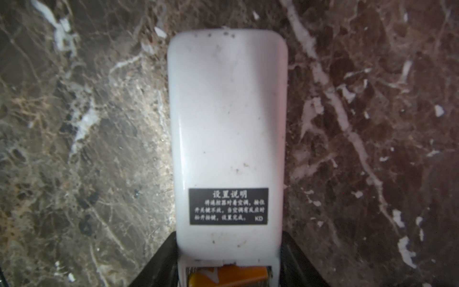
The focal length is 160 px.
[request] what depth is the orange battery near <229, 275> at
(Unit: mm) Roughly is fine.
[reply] 81
